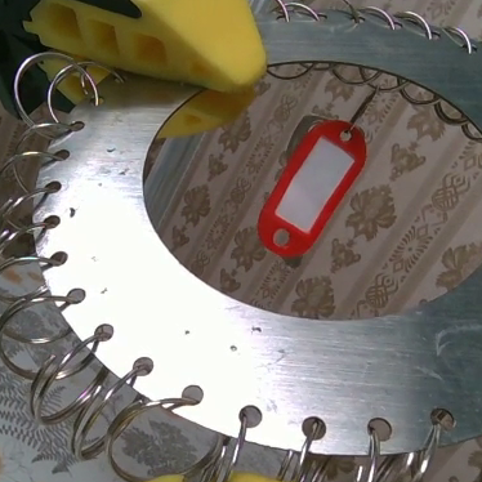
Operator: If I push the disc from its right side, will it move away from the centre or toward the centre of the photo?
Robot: toward the centre
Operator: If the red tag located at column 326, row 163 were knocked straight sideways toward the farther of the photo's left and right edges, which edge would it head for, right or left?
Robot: left
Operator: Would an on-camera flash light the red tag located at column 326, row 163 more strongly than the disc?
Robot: no
